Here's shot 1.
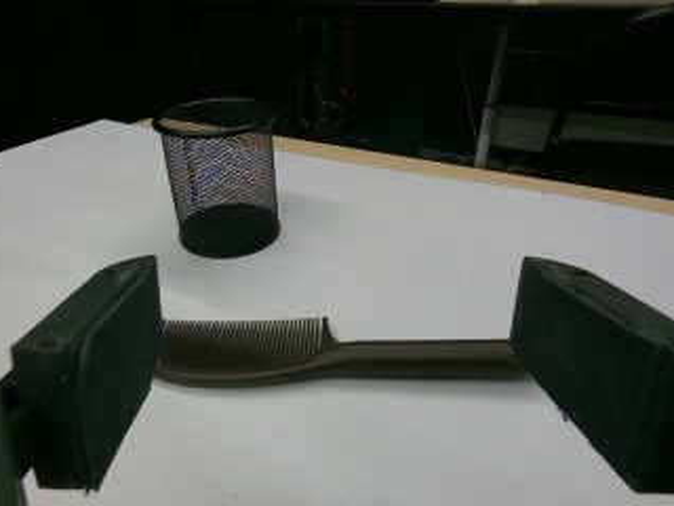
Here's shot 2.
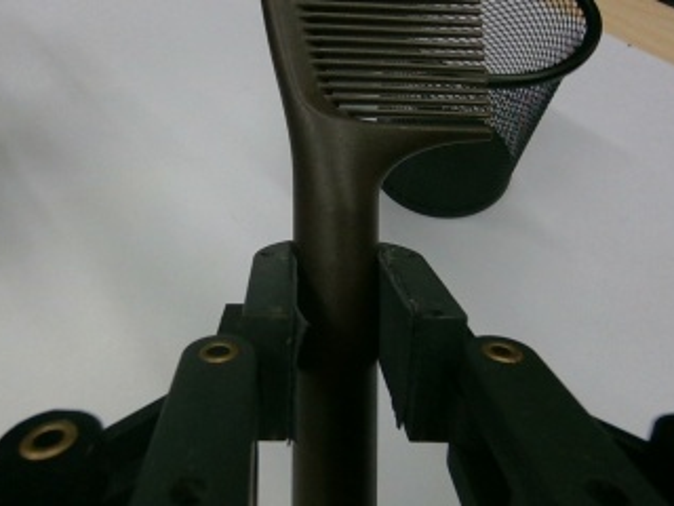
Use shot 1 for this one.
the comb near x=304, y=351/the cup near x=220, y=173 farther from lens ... The cup
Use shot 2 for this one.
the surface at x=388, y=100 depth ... 8.3 cm
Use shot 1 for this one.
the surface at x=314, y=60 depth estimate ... 190.2 cm
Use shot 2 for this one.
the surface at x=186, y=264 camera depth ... 24.4 cm
